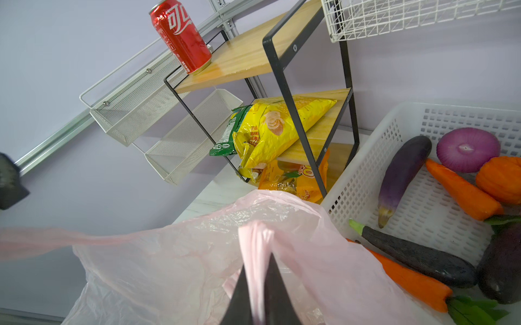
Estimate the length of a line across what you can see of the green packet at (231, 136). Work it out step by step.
True size ≈ 14.4 cm
Opposite edges: (221, 155), (249, 105)
Size in pixels = sqrt((249 - 221)^2 + (155 - 105)^2) = 57 px
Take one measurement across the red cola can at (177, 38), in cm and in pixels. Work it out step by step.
True size ≈ 6.1 cm
Opposite edges: (167, 45), (195, 26)
Size in pixels = sqrt((195 - 167)^2 + (45 - 26)^2) = 34 px
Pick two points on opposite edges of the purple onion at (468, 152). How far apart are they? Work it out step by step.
True size ≈ 7.3 cm
Opposite edges: (468, 127), (468, 172)
Size in pixels = 172 - 127 = 45 px
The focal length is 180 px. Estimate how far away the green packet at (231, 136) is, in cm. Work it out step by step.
Distance = focal length * true size / size in pixels = 180 * 14.4 / 57 = 45.5 cm
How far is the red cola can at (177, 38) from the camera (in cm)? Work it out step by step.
Distance = focal length * true size / size in pixels = 180 * 6.1 / 34 = 32.3 cm
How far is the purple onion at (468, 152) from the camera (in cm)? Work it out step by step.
Distance = focal length * true size / size in pixels = 180 * 7.3 / 45 = 29.2 cm
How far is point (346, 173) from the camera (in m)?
0.349
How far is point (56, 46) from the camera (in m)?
0.430
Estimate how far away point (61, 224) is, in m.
0.529
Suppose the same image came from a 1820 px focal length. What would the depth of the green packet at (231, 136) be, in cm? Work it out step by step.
Distance = focal length * true size / size in pixels = 1820 * 14.4 / 57 = 459.8 cm
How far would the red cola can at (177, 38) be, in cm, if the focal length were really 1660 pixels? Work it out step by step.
Distance = focal length * true size / size in pixels = 1660 * 6.1 / 34 = 297.8 cm
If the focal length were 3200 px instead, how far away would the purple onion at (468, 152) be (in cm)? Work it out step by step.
Distance = focal length * true size / size in pixels = 3200 * 7.3 / 45 = 519.1 cm
